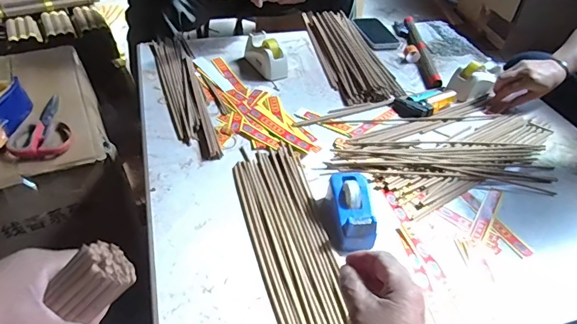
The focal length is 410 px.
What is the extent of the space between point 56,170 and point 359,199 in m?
0.50

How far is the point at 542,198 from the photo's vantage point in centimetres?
64.5

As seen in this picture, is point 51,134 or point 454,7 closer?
point 51,134

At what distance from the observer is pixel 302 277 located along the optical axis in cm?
51.2

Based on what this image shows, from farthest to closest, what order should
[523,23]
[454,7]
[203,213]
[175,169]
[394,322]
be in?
[454,7], [523,23], [175,169], [203,213], [394,322]

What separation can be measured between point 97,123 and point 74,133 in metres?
0.08

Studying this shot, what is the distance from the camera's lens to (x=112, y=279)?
223mm

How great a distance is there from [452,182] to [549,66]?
354 millimetres

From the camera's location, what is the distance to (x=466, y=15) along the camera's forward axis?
2145 mm

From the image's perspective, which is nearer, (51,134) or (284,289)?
(284,289)

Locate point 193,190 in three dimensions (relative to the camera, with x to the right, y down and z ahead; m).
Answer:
(-0.141, 0.043, 0.612)

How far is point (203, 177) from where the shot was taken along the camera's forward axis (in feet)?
2.08

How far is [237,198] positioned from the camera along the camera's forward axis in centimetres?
60.3

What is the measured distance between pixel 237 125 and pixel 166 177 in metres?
0.16

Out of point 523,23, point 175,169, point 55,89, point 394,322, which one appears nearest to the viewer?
point 394,322

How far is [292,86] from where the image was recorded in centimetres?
83.7

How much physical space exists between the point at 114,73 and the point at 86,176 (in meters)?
0.84

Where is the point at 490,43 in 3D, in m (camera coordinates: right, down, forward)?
(0.976, -0.573, 1.997)

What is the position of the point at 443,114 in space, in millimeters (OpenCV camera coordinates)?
(295, -90, 786)

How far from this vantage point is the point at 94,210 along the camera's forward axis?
31.89 inches

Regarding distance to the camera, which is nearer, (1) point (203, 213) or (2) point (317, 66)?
(1) point (203, 213)

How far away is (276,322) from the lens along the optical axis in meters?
0.47

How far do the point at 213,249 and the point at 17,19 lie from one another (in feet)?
3.88
